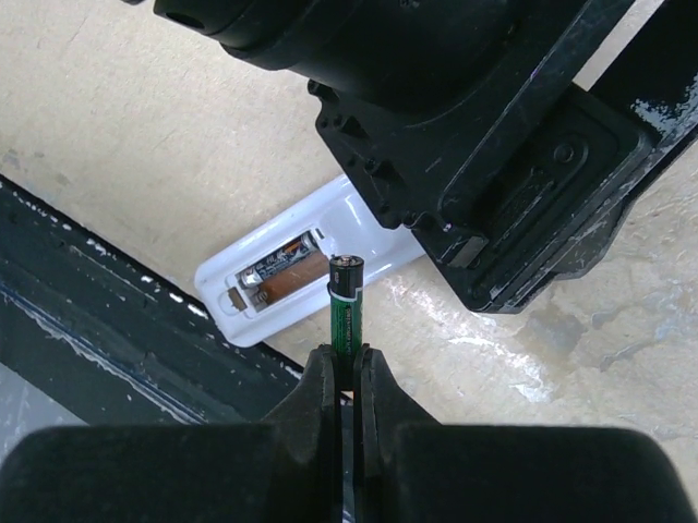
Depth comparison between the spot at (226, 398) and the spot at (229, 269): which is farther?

Looks like the spot at (226, 398).

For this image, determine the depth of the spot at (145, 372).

The spot at (145, 372) sits about 11.0 inches away.

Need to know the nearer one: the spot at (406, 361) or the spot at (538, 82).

The spot at (538, 82) is closest.

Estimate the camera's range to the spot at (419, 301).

Roughly 9.0 inches from the viewpoint.

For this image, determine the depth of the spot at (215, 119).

The camera is 9.3 inches from the spot at (215, 119).

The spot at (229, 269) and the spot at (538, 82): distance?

6.9 inches

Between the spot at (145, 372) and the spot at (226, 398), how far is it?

I get 2.1 inches.

